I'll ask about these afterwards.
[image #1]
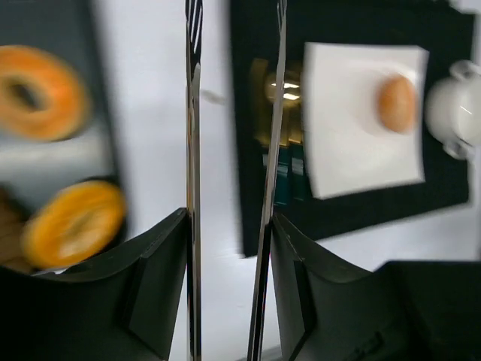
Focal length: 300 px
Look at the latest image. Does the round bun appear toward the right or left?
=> right
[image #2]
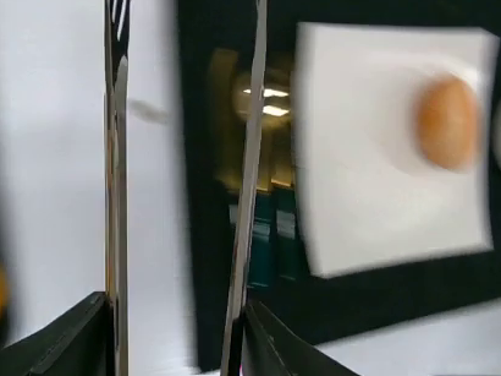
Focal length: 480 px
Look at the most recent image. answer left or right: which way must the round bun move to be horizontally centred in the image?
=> left
